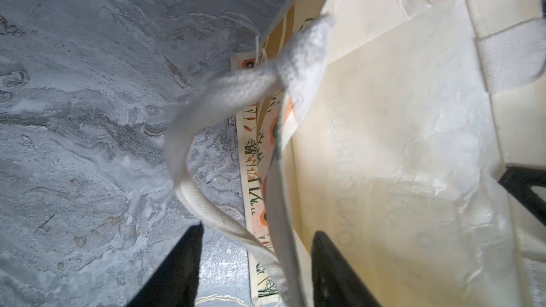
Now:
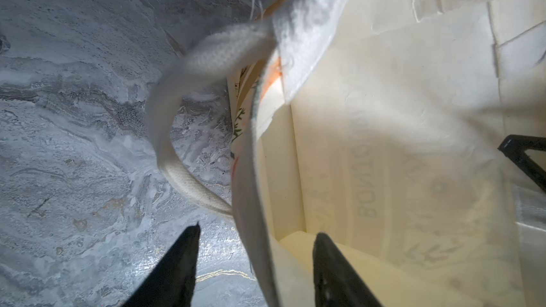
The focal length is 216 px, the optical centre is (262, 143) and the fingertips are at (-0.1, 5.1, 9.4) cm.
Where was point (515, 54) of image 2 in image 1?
[504, 55]
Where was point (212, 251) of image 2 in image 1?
[207, 274]
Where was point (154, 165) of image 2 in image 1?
[151, 184]
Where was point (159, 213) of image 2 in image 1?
[154, 232]
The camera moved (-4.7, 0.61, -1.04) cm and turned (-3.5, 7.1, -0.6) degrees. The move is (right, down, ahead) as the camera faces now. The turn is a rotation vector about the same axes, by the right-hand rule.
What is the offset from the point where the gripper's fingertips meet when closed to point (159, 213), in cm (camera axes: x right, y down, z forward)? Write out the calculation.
Match in image 1: (154, 232)
Lens distortion: small
Without the rotation = (154, 232) rotated by (3.5, -7.1, 0.6) degrees = (120, 221)
Disparity in x = 120 − 159 = -39 px
Pixels from centre = 120 − 262 = -142 px
Depth = (focal length × move right − pixels from centre × move ahead) / disparity = (216 × (-4.7) − (-142) × (-1.04)) / (-39) = (-1015.2 − 147.68) / (-39) = -1162.88 / (-39) = 29.8 cm
Right of the camera ≈ -14.2 cm
Down from the camera ≈ 8.9 cm
Offset = (right, down, depth) − fingertips = (-14.2, 8.9, 29.8) − (-0.1, 5.1, 9.4) = (-14.1, 3.8, 20.4) cm
Is that point where the fingertips would close? no
